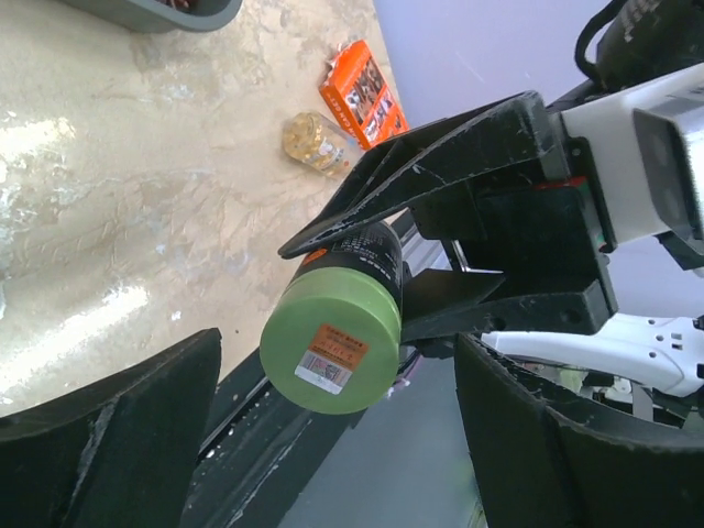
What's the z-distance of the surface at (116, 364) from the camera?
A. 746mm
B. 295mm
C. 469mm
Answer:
B
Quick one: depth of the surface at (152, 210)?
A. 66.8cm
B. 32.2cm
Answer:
B
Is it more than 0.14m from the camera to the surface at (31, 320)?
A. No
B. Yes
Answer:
B
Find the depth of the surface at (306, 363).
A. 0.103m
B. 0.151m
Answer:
B
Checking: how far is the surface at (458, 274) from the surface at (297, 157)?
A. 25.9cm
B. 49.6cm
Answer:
A
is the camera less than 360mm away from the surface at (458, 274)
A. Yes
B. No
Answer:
A
